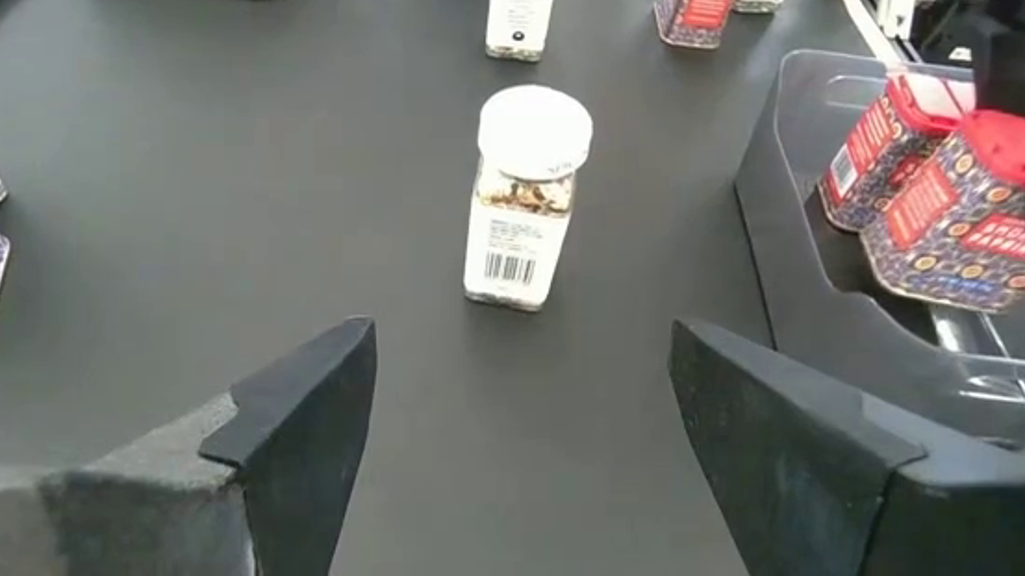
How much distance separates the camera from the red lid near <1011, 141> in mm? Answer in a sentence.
The distance between the lens and the red lid near <1011, 141> is 254 mm.

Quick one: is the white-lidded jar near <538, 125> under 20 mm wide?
Nope.

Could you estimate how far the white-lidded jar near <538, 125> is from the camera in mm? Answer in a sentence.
The camera is separated from the white-lidded jar near <538, 125> by 241 mm.

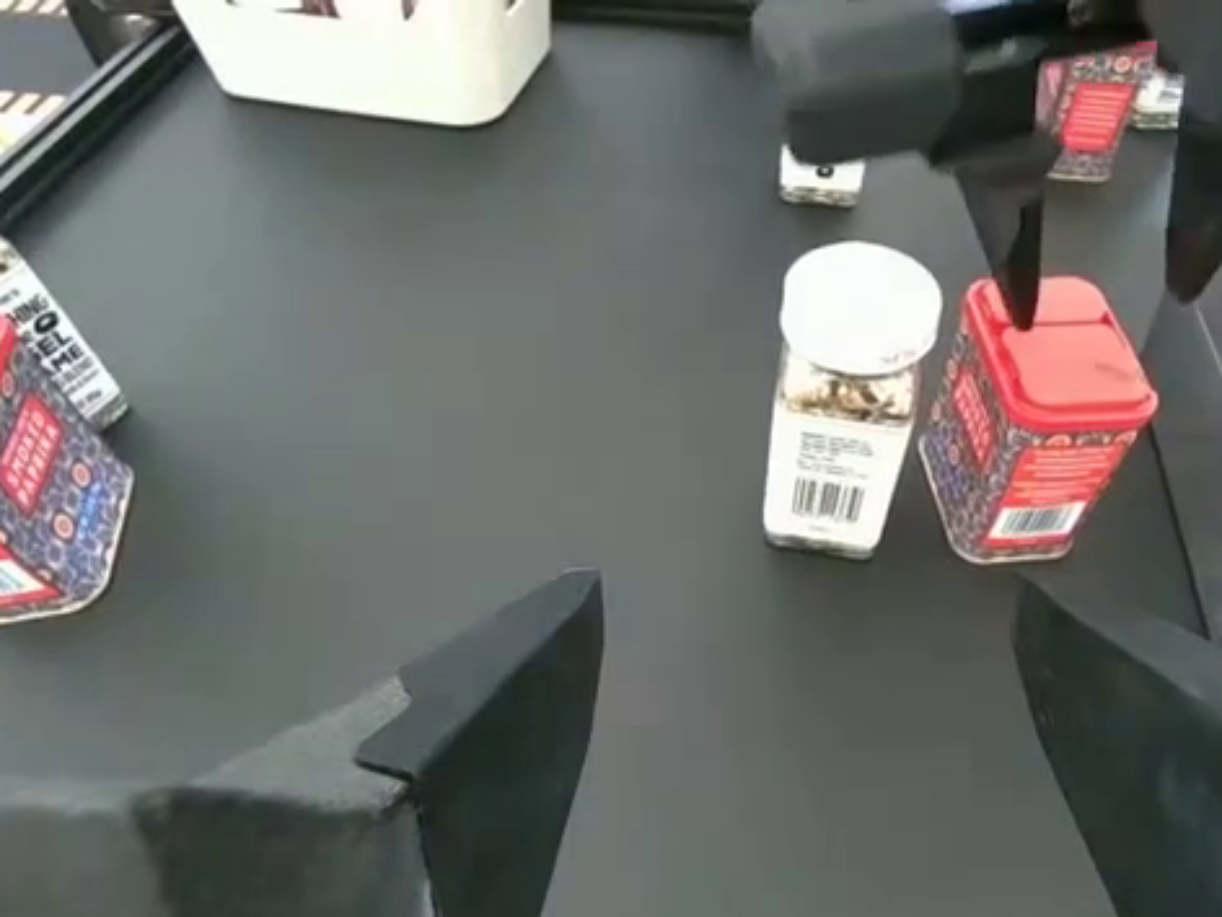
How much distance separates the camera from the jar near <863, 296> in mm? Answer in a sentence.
The distance between the lens and the jar near <863, 296> is 240 mm.

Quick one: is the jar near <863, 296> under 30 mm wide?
Nope.

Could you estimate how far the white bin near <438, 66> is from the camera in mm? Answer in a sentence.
The camera is separated from the white bin near <438, 66> by 451 mm.

